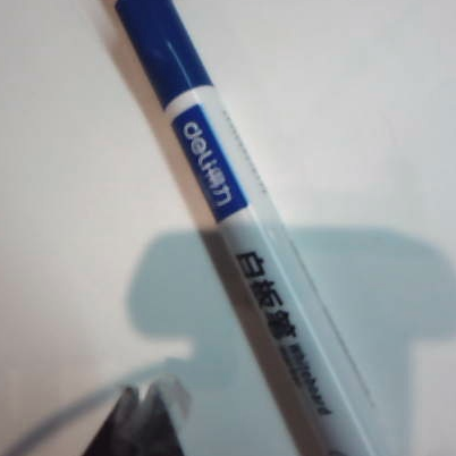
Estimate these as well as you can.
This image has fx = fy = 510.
The blue marker located at 214,179 lies to the gripper's right.
For the fingertips to be even with the blue marker located at 214,179, the arm must advance 1.8 in.
According to the wrist camera, the blue marker located at 214,179 sits relative to the claw's center line at 0.7 in up.
